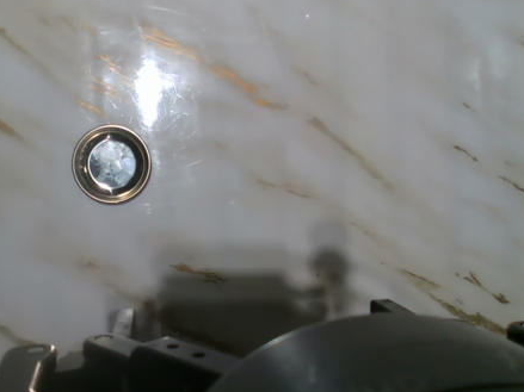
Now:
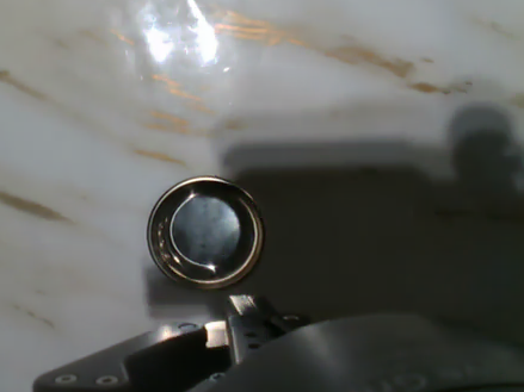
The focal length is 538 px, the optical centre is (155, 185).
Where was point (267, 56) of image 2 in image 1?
[173, 60]
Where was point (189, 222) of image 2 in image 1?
[102, 155]
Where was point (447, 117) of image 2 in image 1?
[272, 122]
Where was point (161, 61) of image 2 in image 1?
[107, 47]
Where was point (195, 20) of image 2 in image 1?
[133, 28]
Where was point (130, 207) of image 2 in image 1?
[65, 138]
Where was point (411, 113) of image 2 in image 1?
[251, 115]
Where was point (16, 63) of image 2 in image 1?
[12, 26]
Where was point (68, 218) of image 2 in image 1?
[21, 136]
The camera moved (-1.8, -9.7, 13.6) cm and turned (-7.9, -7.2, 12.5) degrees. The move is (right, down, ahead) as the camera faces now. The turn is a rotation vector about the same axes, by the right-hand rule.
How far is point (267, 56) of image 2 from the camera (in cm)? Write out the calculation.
In image 1: (173, 60)
Lens distortion: small
With the camera's turn undone = (173, 60) rotated by (7.9, 7.2, -12.5) degrees = (206, -31)
Shift in y = -31 - 56 = -87 px
Pixels from centre = -31 - 185 = -216 px
Depth = (focal length × move down - pixels from centre × move ahead) / shift = (538 × (-9.7) - (-216) × 13.6) / (-87) = (-5218.6 - (-2937.6)) / (-87) = -2281 / (-87) = 26.2 cm
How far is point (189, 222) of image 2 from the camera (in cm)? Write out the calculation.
In image 1: (102, 155)
Lens distortion: small
With the camera's turn undone = (102, 155) rotated by (7.9, 7.2, -12.5) degrees = (156, 85)
Shift in y = 85 - 222 = -137 px
Pixels from centre = 85 - 185 = -100 px
Depth = (focal length × move down - pixels from centre × move ahead) / shift = (538 × (-9.7) - (-100) × 13.6) / (-137) = (-5218.6 - (-1360)) / (-137) = -3858.6 / (-137) = 28.2 cm
